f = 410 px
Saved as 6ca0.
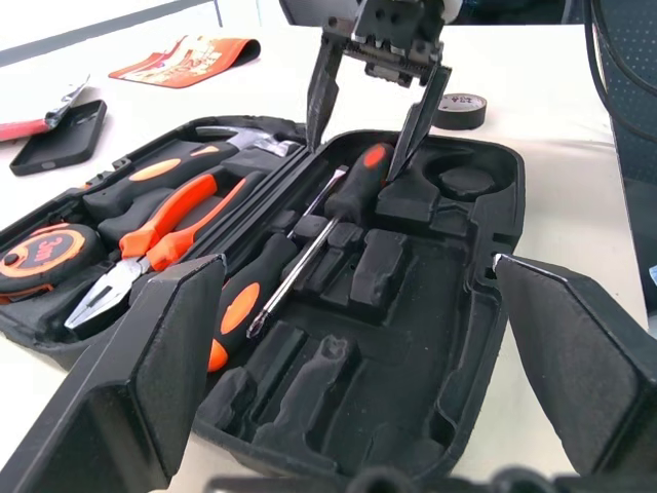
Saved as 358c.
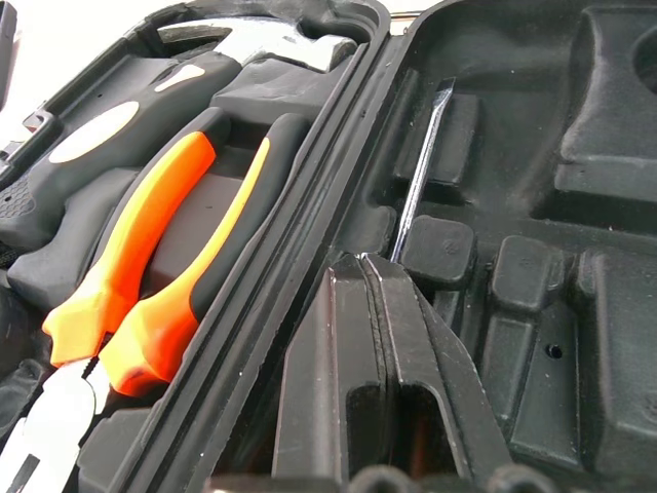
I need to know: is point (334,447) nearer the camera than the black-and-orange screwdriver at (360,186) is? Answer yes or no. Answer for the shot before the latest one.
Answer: yes
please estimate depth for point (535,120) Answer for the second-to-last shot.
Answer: I'd say 371 mm.
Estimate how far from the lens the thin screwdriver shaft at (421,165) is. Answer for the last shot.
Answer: Maybe 131 mm.
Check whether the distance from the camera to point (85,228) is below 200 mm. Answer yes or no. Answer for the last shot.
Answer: yes
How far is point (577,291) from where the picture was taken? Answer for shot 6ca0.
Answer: I'd say 72 mm.
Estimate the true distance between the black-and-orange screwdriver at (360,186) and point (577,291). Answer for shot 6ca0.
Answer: Best guess: 192 mm.
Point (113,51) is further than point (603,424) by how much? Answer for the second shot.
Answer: 122 mm.
